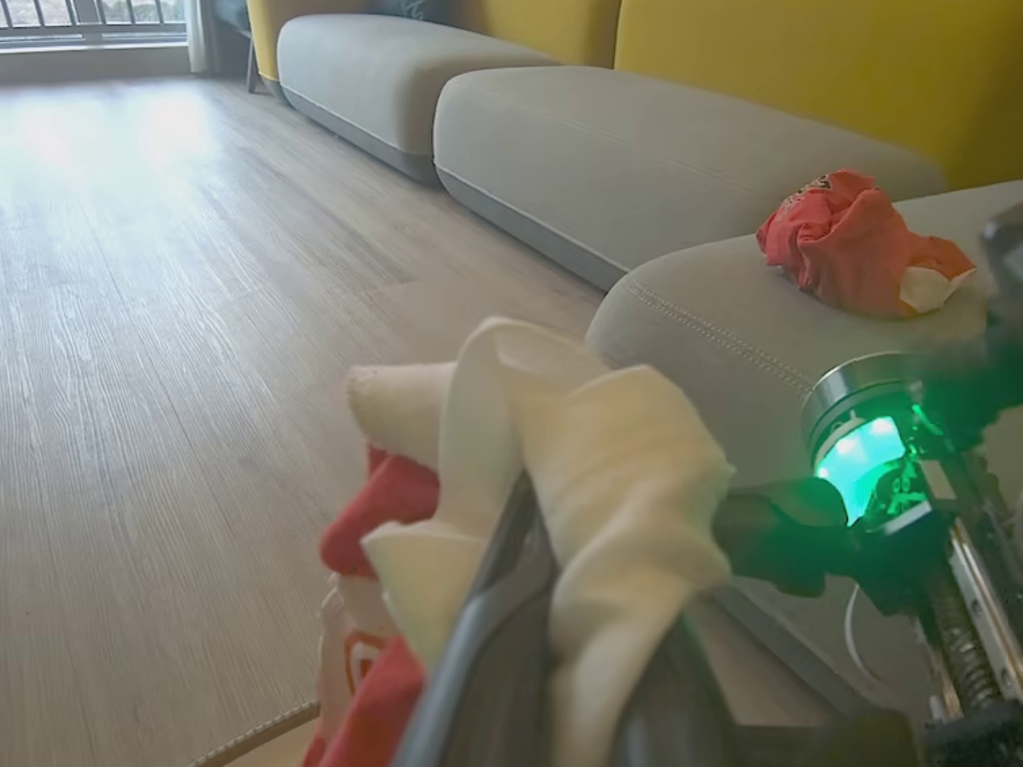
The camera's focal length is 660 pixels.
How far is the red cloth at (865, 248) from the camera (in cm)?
56.3
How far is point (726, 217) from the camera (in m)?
1.088
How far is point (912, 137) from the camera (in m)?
1.397
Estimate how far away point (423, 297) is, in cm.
138.9
